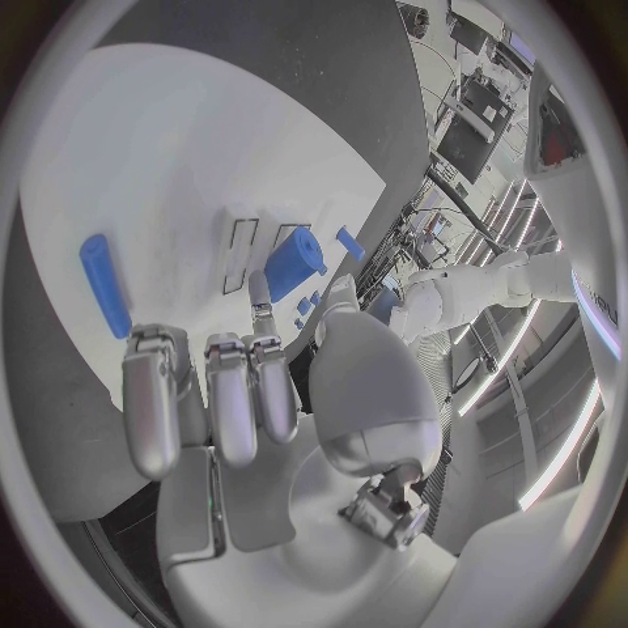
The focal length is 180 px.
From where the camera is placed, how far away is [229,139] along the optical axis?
0.071 meters

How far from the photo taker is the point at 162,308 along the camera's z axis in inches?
4.03

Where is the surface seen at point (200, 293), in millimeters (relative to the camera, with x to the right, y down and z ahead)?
(-87, -13, 126)

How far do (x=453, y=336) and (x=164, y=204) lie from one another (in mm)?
3645

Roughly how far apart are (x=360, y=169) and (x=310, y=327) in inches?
18.27

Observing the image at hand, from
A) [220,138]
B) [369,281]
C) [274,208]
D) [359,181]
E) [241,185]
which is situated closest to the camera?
[220,138]

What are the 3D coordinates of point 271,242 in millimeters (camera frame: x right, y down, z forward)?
(-32, -51, 148)

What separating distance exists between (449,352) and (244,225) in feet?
10.686

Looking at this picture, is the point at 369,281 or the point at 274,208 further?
the point at 369,281

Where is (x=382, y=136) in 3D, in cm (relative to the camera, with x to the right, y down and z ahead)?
(9.4, -17.9, 16.7)

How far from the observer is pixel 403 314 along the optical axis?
31.4 centimetres

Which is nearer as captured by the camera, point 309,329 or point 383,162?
point 383,162

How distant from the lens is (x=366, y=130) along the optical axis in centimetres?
14.2

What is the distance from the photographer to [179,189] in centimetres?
6.8

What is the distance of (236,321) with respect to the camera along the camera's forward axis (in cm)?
19.3

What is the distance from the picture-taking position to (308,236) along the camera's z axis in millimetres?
141

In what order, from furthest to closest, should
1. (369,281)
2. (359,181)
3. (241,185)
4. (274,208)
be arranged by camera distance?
(369,281) → (359,181) → (274,208) → (241,185)

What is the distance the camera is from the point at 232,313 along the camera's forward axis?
17.7 centimetres

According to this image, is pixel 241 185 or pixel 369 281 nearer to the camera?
pixel 241 185

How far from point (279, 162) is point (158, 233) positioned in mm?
84

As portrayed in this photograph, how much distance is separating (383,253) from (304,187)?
24.28 inches

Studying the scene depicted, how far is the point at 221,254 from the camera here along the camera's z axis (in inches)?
4.53

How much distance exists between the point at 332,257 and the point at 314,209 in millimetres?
125
